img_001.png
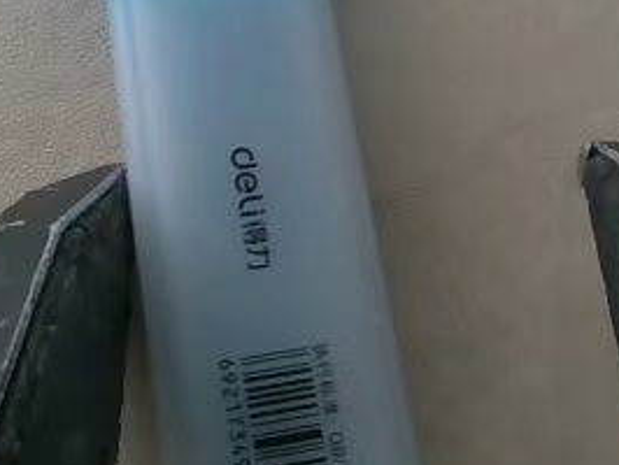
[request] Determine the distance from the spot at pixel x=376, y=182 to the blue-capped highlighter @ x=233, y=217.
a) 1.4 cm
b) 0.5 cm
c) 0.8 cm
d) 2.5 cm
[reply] d
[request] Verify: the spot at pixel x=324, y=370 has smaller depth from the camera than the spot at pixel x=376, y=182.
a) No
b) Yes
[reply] b
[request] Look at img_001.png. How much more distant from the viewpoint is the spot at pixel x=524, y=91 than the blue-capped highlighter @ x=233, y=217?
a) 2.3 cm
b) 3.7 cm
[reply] a
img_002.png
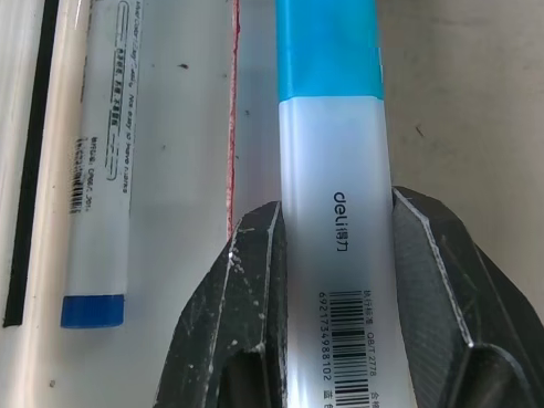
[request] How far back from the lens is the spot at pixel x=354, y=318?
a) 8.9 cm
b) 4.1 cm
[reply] a
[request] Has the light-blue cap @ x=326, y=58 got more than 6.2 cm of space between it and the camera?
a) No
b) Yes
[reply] b
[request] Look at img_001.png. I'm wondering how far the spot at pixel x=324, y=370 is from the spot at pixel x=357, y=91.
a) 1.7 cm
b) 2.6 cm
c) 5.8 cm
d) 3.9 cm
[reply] d
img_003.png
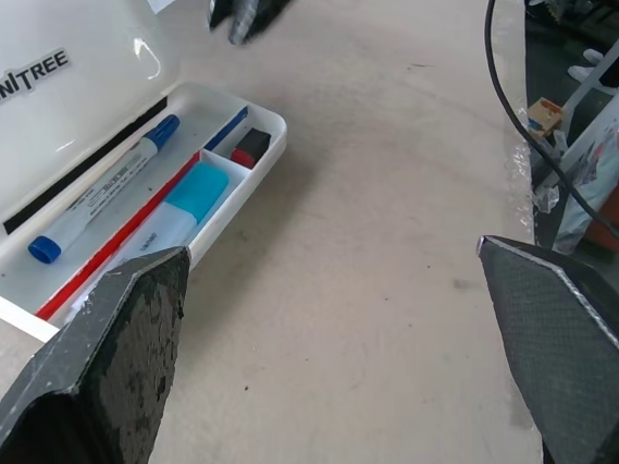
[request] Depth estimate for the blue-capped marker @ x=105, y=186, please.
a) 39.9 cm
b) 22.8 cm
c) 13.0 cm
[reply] b
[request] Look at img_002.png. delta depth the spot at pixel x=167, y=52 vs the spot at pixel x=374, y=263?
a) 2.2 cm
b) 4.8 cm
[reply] a
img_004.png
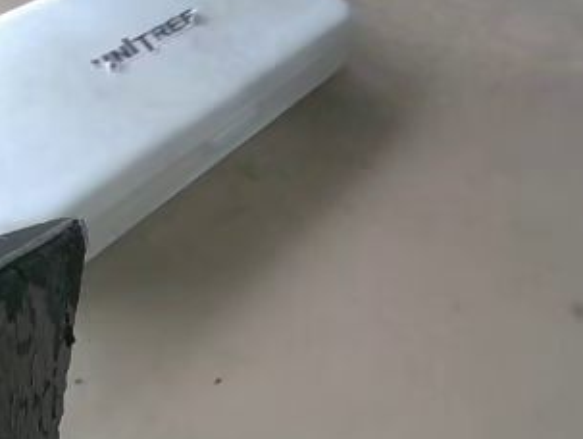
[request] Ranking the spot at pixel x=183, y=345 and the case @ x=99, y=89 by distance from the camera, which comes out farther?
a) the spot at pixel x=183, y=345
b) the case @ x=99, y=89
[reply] b
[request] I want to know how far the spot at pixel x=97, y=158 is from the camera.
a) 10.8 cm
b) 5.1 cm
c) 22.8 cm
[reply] c
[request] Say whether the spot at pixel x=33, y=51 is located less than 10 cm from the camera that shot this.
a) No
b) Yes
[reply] a
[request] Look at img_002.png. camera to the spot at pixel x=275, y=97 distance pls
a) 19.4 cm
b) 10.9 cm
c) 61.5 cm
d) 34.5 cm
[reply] b
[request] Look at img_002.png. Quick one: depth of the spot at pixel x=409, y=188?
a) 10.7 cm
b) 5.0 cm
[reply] a
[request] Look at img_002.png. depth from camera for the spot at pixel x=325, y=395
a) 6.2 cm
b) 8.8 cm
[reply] b
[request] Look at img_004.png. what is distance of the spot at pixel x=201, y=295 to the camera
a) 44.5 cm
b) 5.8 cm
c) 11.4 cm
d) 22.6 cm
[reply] d
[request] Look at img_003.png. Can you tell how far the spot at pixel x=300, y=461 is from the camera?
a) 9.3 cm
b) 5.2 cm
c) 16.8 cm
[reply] c
